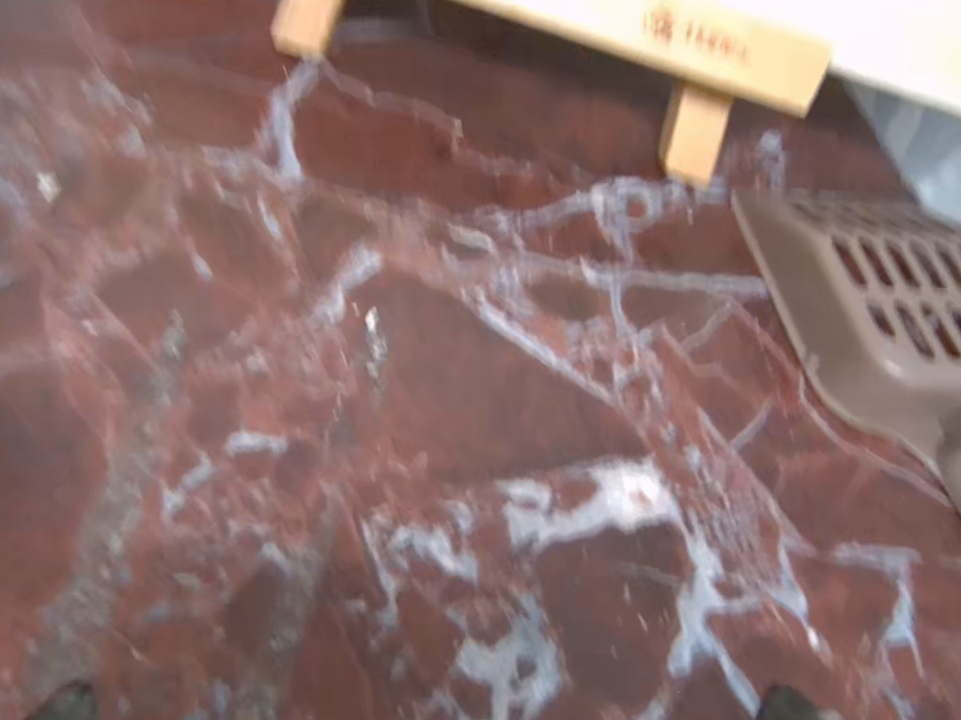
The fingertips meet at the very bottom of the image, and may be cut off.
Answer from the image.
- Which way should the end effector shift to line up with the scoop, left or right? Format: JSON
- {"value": "right"}
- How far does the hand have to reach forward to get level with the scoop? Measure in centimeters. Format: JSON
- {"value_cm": 12.4}
